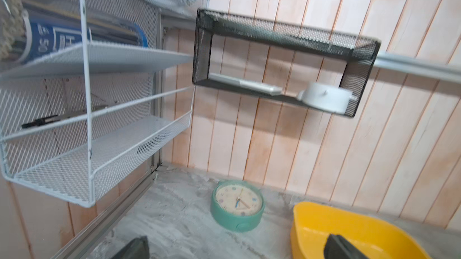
1. I'm wondering whether the green clock is less wide than 7 centimeters. Answer in JSON.
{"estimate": false}
2. What is the distance between the camera and the green clock, in centimeters? Answer in JSON.
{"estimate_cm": 39.6}
